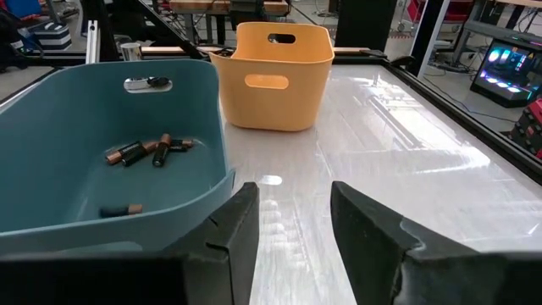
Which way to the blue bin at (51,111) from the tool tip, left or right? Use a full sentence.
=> The side of the gripper that the blue bin at (51,111) is on is the left.
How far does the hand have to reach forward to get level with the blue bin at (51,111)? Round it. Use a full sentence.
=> Projected onto the approach axis, the distance from the fingertips to the blue bin at (51,111) comes to 19 cm.
